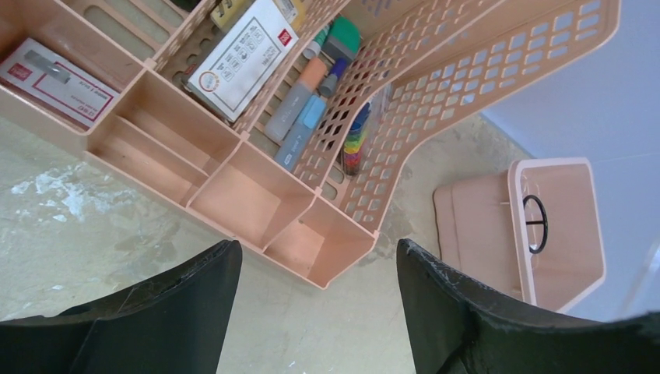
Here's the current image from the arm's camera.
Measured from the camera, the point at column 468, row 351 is 7 cm away.
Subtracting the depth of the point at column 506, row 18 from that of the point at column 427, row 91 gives 7 cm.
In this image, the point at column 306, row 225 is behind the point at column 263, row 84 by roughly 6 cm.
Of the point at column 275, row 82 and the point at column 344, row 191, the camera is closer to the point at column 275, row 82.
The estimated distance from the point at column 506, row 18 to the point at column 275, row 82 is 25 cm.
